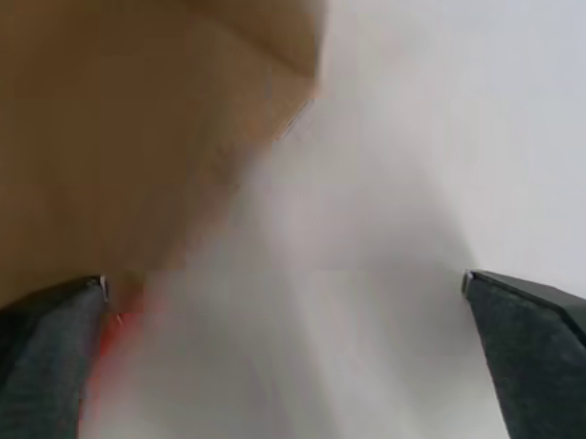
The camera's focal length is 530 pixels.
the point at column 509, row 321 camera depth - 8.9 cm.
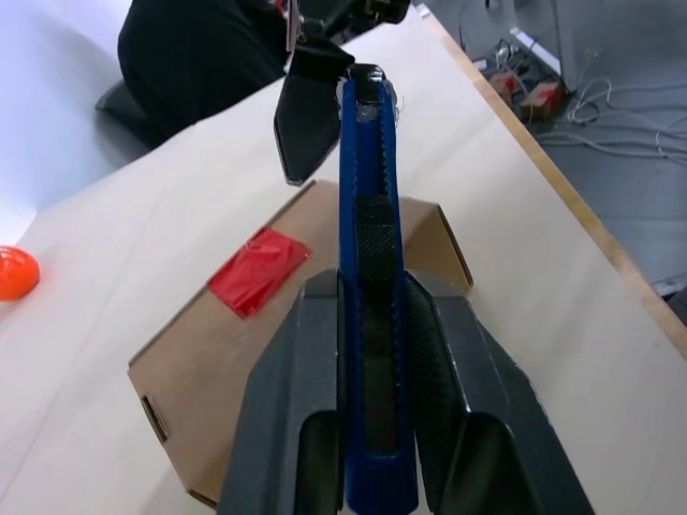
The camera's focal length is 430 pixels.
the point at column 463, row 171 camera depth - 33.4 cm.
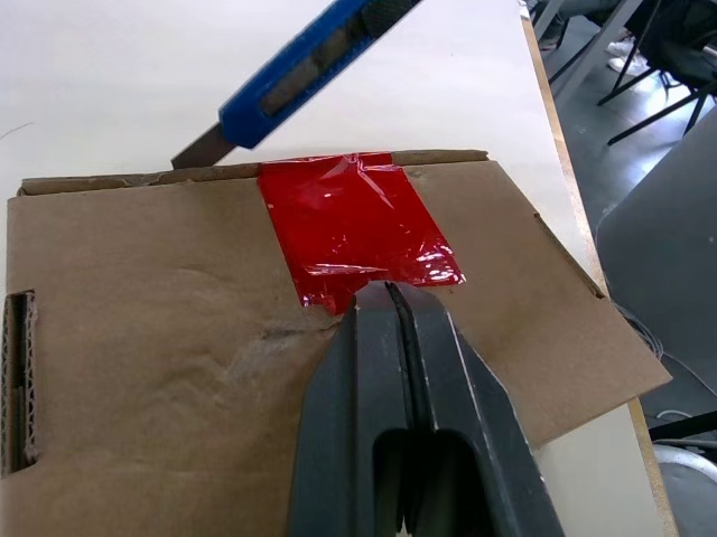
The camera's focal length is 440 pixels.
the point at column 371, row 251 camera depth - 12.1 cm.
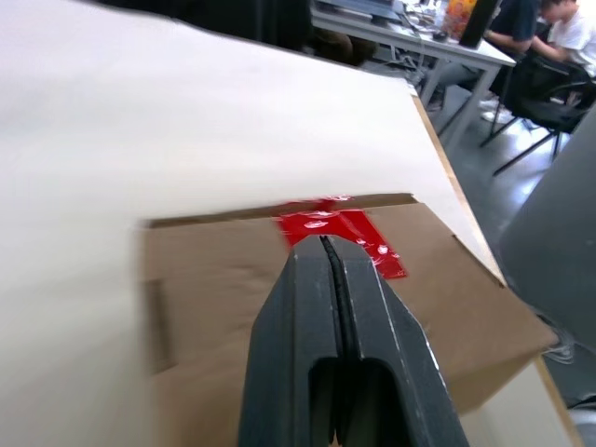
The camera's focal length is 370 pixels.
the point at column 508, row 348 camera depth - 12.8 cm.
